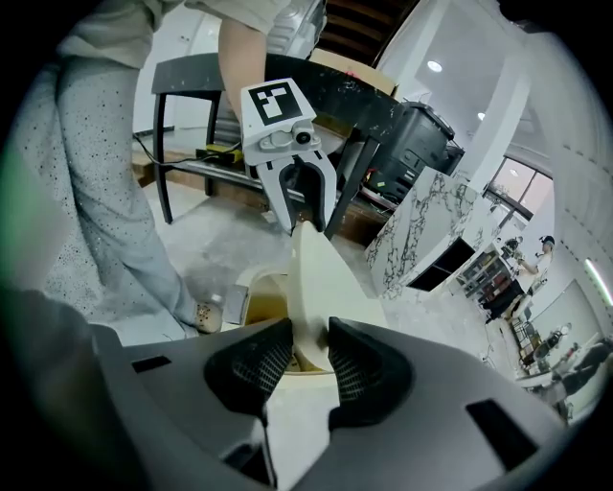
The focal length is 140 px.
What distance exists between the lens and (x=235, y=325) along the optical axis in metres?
0.18

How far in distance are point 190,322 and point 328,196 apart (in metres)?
0.59

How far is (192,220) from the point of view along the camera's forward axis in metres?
0.77

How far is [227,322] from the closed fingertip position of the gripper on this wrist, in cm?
14.8

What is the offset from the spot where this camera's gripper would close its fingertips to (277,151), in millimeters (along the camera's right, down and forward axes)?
(-35, -175, 52)

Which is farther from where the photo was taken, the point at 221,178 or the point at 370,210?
the point at 370,210

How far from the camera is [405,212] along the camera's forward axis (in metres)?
0.84

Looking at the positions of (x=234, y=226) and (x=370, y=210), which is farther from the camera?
(x=370, y=210)

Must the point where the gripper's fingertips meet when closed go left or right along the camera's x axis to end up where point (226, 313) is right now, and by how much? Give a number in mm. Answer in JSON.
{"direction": "left", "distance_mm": 117}

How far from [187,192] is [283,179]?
4.227 ft

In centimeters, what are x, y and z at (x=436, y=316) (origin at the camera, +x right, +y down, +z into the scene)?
(108.5, 58.9, 94.7)

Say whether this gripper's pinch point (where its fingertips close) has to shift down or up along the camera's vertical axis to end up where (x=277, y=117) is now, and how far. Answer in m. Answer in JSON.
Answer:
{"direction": "up", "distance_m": 0.203}

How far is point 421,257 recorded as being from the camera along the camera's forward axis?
65.4 cm

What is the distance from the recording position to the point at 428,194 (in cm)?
67.6

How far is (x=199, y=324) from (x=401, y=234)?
1137mm

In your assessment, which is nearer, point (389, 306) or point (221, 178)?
point (221, 178)

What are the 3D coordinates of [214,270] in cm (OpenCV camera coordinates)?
(-46.4, 10.6, 61.7)

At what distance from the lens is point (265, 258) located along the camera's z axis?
0.79 metres

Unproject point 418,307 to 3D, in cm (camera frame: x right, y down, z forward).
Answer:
(85.6, 46.7, 95.4)

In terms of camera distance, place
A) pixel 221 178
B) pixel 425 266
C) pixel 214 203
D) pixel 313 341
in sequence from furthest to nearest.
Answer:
pixel 214 203
pixel 425 266
pixel 221 178
pixel 313 341

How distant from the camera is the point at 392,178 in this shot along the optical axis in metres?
1.14

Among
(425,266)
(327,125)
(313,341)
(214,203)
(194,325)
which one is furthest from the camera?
(214,203)

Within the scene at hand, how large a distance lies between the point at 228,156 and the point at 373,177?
115.1cm

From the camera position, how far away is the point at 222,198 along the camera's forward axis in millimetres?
1033

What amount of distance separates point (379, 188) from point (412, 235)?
0.65 m

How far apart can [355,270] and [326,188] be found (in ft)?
2.95

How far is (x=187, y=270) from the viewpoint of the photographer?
1.824ft
